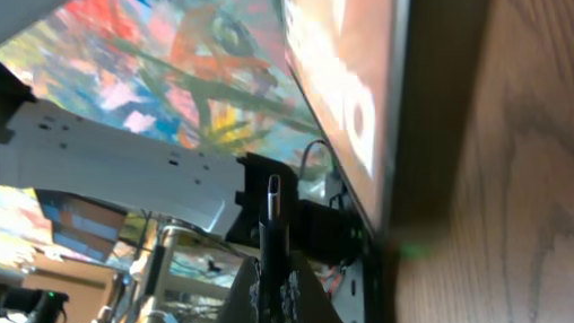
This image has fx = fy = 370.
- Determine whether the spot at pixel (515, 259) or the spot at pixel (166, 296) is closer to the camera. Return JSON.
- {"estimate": "spot at pixel (515, 259)"}
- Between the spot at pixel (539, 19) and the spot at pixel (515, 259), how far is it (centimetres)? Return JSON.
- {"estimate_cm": 20.2}
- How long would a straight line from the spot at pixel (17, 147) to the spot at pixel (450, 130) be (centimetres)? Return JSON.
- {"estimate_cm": 37.6}
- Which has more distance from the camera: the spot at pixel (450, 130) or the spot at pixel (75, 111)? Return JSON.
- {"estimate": "spot at pixel (75, 111)"}
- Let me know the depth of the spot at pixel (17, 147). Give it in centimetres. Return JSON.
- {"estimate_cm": 25.7}
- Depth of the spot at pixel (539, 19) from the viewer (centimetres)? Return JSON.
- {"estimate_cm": 31.9}
